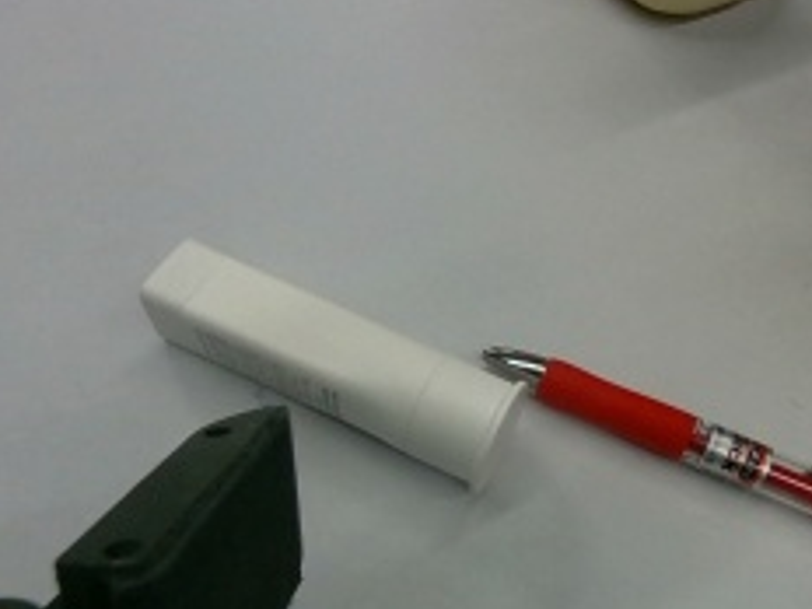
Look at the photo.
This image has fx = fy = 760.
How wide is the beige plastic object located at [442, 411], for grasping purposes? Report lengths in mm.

about 23 millimetres

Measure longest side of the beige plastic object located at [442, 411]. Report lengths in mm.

about 90 millimetres

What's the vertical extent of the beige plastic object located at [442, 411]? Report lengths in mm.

about 23 millimetres

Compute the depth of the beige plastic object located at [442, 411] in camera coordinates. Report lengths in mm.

about 163 millimetres

